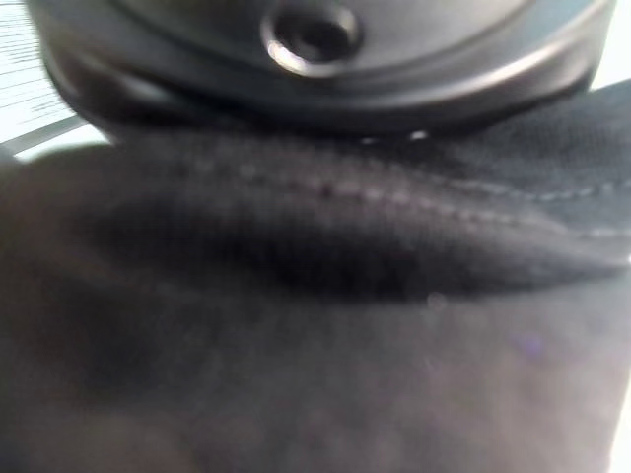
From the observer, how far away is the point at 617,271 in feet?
0.16

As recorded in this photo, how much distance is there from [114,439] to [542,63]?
0.08 meters

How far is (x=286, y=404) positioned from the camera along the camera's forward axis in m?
0.04

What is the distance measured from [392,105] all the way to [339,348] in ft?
0.13

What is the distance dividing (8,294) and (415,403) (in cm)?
6.6

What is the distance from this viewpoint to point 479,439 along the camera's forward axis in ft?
0.14

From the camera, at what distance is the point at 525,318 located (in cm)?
4.8

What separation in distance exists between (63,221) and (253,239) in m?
0.03

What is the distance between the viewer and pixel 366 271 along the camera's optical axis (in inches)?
1.95

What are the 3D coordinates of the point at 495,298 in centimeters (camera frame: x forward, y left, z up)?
(5.0, -2.8, -0.8)

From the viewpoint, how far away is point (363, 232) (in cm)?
4.9

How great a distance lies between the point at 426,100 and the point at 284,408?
51 mm

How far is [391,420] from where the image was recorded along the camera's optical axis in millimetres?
43

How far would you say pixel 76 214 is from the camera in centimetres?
4.9

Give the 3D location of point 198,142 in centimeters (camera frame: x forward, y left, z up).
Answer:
(5.0, 2.2, 1.8)

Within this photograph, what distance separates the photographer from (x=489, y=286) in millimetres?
50

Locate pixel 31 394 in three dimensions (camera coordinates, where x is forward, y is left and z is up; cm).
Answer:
(4.2, 4.3, -2.1)
